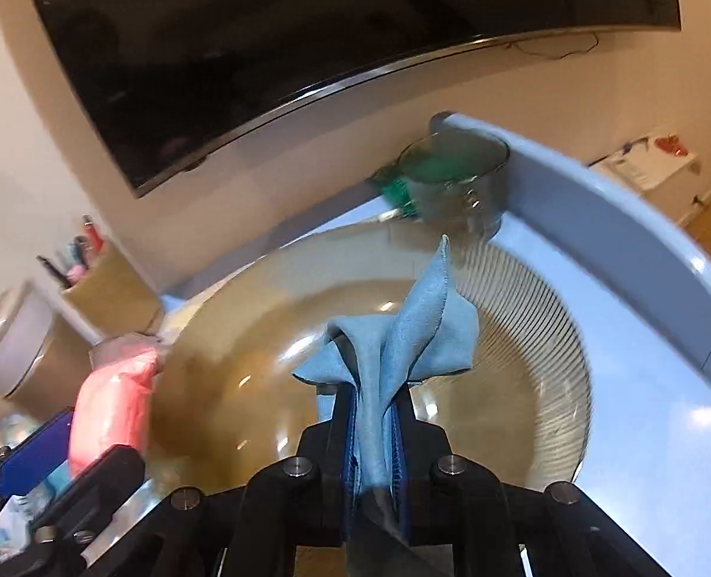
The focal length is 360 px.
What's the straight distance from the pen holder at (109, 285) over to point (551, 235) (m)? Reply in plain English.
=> Best guess: 0.470 m.
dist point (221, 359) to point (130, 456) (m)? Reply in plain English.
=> roughly 0.184 m
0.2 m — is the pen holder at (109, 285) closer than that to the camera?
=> No
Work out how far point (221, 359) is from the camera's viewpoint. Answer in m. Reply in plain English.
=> I'd say 0.280 m.
